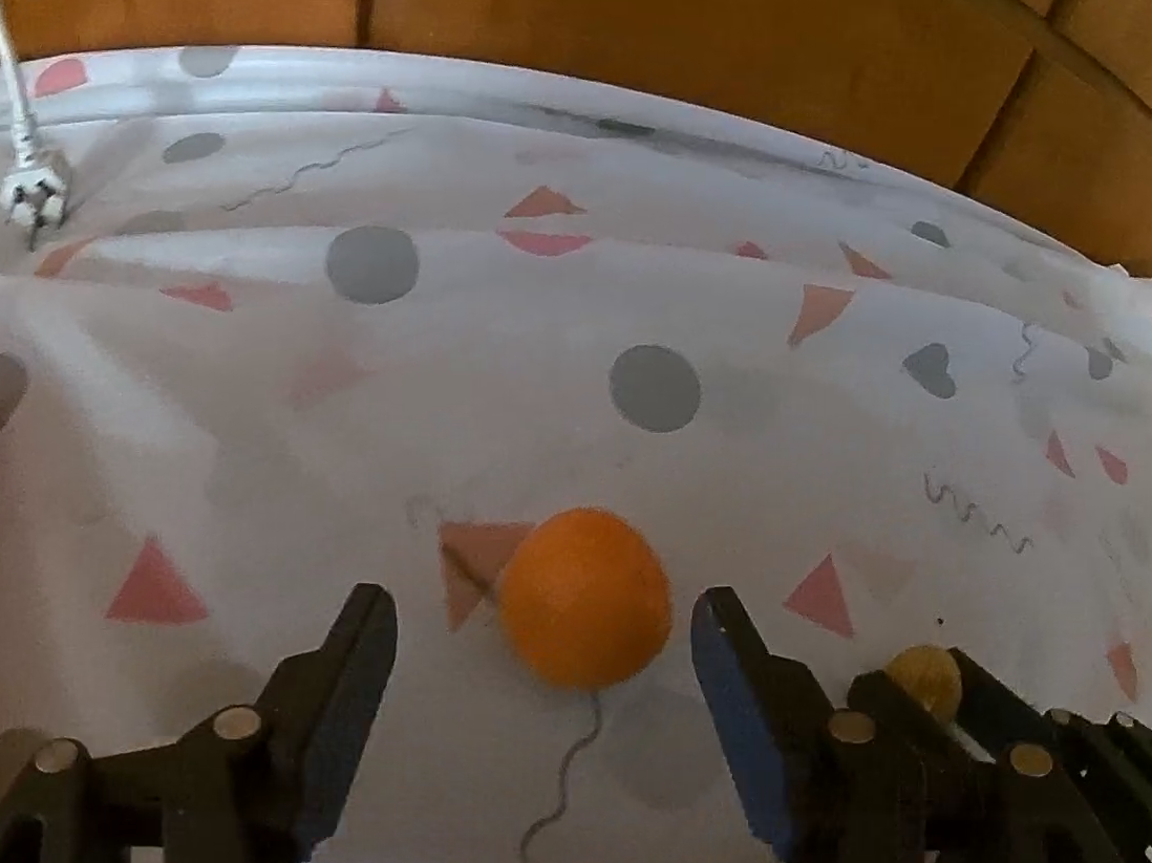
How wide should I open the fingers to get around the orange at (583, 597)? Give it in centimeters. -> Something like 3.8 cm.
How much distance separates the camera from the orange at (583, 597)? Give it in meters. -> Its depth is about 0.128 m.
